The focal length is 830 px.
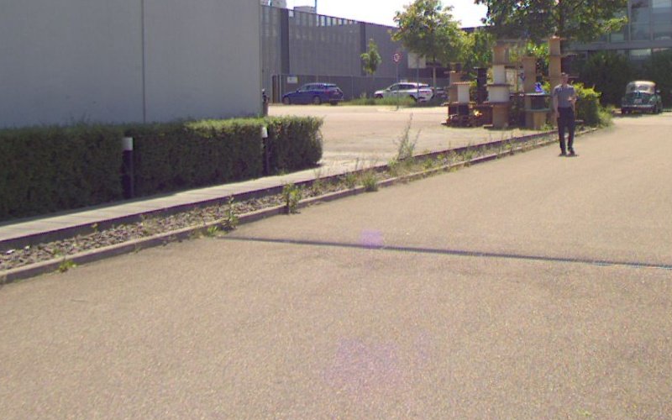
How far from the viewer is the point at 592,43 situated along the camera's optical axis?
46.3m

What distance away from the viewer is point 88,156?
967cm

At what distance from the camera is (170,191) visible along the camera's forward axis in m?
10.8

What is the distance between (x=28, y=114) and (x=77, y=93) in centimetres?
84

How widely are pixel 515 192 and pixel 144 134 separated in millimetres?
4992

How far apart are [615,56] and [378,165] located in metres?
33.3

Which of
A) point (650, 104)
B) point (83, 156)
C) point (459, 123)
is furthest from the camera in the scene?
point (650, 104)

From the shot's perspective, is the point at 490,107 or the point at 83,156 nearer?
the point at 83,156

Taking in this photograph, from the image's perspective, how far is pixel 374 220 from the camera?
9.49 metres

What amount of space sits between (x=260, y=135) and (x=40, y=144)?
414 centimetres

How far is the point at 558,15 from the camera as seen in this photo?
3921 centimetres

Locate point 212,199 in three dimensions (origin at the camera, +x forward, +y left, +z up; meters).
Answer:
(10.09, 1.46, 0.14)

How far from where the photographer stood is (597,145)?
1959cm

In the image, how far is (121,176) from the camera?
10.7m

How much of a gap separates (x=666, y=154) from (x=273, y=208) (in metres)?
9.93

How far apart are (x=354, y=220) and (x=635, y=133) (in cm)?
1653

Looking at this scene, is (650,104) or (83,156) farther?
(650,104)

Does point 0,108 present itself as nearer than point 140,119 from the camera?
Yes

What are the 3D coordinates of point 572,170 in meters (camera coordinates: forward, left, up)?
(14.07, -4.03, 0.64)

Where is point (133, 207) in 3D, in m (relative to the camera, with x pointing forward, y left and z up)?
(9.18, 2.18, 0.05)

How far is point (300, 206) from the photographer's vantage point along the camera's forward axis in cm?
1078

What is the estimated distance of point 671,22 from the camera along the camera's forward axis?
1771 inches

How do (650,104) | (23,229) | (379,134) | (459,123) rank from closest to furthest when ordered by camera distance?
(23,229) → (379,134) → (459,123) → (650,104)
